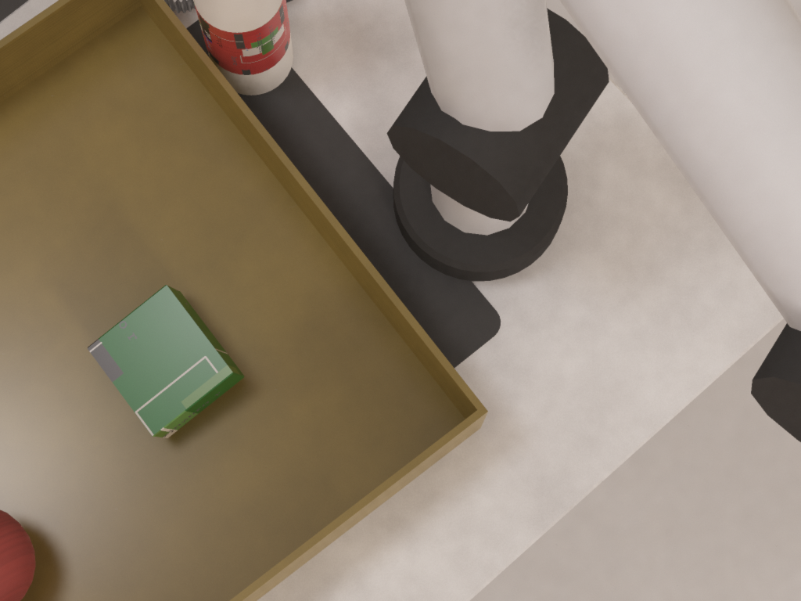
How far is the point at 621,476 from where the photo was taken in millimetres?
1735

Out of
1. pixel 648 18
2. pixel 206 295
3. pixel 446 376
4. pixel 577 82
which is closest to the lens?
pixel 648 18

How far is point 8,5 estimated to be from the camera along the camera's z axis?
169.9 cm

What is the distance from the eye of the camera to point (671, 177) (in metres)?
1.108

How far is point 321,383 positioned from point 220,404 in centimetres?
7.1

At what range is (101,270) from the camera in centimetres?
108.4

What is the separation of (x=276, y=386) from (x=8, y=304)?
0.197m

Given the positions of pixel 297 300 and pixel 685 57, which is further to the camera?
pixel 297 300

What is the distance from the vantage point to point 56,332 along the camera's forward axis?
1.073 m

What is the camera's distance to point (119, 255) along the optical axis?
1.086 meters

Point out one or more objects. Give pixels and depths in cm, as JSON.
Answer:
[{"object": "box", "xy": [165, 362], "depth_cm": 102.8}]

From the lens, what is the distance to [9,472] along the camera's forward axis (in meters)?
1.051

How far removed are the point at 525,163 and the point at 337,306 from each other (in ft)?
0.814

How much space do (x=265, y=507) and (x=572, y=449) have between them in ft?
0.701

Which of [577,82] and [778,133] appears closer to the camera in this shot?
[778,133]

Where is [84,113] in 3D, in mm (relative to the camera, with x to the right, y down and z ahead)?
(-227, -134, 1109)

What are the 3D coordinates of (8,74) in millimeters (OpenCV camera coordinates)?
(-275, -158, 1082)

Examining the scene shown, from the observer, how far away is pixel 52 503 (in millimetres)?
1047
